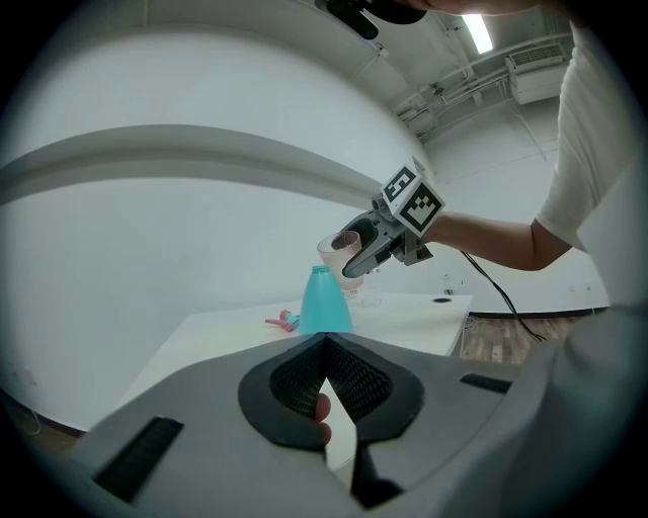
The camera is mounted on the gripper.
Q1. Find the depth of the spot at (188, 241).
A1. 49.1 centimeters.

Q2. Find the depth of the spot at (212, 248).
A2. 54.6 centimeters.

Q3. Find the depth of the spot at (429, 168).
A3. 194.0 centimeters.

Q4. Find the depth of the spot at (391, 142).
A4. 129.4 centimeters.

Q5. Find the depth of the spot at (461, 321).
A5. 24.4 centimeters.

